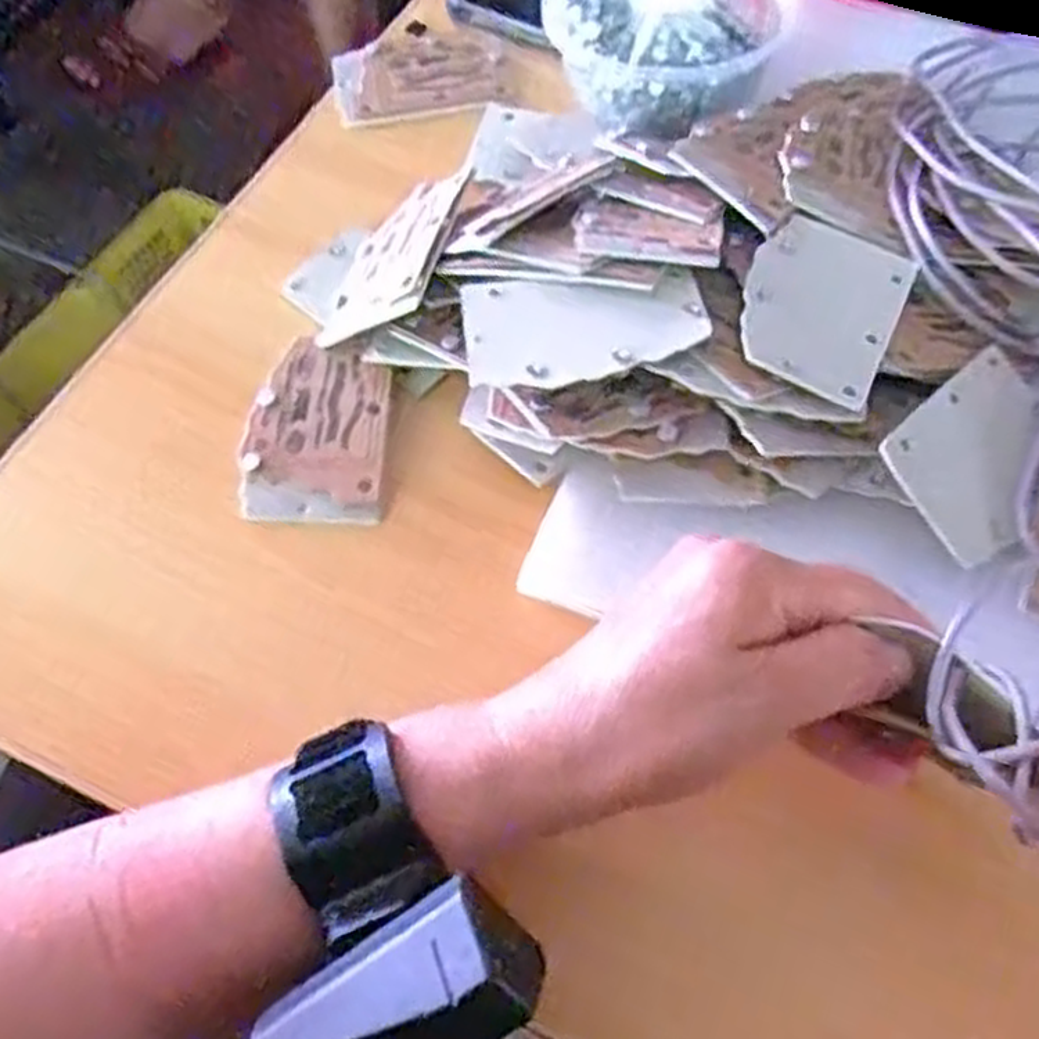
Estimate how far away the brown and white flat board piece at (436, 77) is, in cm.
51.6
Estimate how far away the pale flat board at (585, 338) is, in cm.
36.9
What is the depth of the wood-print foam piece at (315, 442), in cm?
40.3
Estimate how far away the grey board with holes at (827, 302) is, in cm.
38.1
